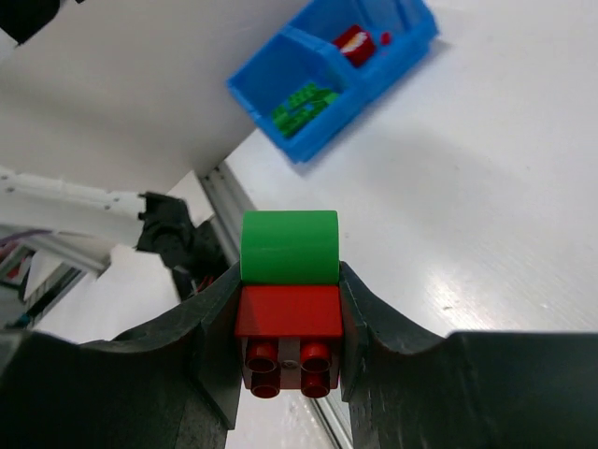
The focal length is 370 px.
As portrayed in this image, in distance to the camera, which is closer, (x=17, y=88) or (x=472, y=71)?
(x=472, y=71)

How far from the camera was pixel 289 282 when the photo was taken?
0.12 m

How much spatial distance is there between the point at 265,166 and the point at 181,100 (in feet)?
0.75

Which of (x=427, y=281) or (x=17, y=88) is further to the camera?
(x=17, y=88)

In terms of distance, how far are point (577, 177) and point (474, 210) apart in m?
0.10

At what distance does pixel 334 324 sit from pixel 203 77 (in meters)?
0.73

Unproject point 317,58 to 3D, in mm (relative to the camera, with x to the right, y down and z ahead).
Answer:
(16, -266, 595)

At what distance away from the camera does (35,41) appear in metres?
0.59

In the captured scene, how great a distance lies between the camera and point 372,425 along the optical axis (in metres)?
0.07

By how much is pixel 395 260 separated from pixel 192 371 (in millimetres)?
378

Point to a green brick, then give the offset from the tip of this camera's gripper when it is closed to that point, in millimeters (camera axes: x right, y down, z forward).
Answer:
(290, 244), offset (0, -12, -32)

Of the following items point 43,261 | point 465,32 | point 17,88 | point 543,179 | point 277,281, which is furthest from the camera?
point 43,261

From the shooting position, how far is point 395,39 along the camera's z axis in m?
0.65

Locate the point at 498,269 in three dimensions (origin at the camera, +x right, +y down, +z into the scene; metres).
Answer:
(0.188, 0.047, 0.358)

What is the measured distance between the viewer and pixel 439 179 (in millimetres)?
452

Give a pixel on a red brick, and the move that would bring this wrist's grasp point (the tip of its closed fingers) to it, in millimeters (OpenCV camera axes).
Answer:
(289, 312), offset (0, 8, -40)

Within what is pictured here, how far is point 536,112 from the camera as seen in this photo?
1.392ft

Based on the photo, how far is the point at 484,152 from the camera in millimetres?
437

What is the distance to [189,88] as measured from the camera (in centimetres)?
72.5
